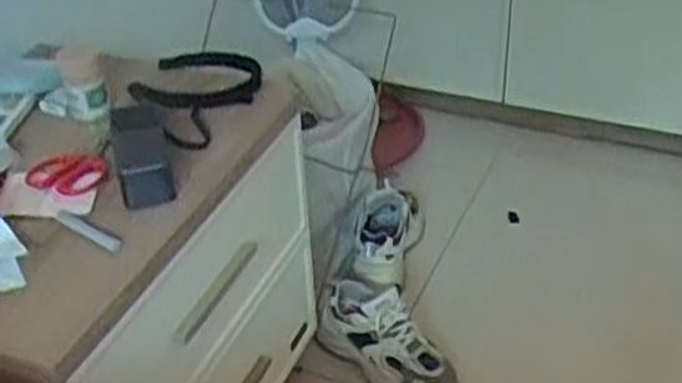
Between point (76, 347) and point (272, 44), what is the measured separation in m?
0.94

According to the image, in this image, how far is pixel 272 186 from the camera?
1088 millimetres

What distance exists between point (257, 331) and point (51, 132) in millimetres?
350

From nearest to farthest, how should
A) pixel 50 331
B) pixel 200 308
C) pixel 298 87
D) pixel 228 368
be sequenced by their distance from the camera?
pixel 50 331, pixel 200 308, pixel 228 368, pixel 298 87

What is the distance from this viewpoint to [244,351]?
1.14 metres

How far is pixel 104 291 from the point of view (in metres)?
0.84

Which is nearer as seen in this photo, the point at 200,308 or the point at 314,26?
the point at 200,308

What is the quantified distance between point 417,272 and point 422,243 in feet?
0.33

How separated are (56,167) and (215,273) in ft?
0.68

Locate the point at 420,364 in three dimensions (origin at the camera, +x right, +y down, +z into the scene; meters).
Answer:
(0.112, 0.244, 1.273)

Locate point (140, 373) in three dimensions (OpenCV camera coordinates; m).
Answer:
(-0.208, 0.189, 0.942)

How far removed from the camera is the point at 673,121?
156.3cm

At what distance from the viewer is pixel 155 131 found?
0.94 m

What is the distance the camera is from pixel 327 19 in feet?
5.46

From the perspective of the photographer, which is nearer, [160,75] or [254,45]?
[160,75]

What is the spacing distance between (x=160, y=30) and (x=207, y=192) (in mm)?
725

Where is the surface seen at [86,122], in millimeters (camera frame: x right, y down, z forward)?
(-300, -81, 1081)

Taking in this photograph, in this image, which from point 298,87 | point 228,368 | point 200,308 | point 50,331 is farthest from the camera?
point 298,87

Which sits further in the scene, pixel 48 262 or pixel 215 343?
pixel 215 343

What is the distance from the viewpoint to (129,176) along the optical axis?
3.006 ft

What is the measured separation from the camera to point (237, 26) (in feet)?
5.22

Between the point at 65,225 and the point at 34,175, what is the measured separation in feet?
0.32

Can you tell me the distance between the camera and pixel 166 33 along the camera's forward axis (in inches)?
64.24
